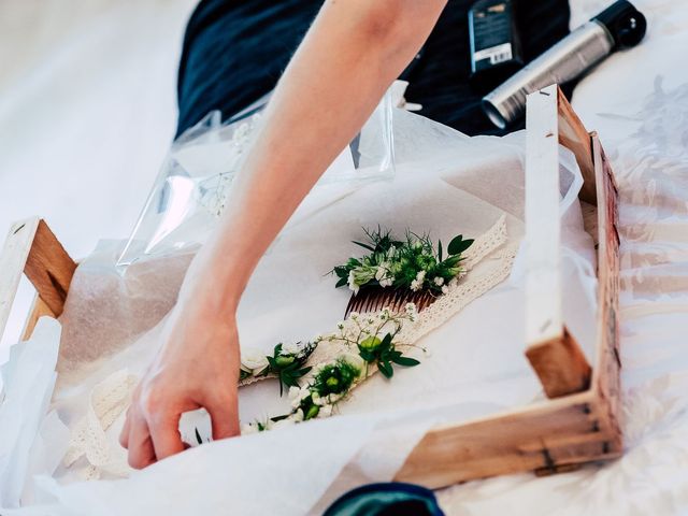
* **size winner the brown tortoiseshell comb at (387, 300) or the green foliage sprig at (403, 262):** The green foliage sprig.
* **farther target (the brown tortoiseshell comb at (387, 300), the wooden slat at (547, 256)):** The brown tortoiseshell comb.
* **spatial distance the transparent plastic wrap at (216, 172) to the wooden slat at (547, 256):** 1.9 ft.
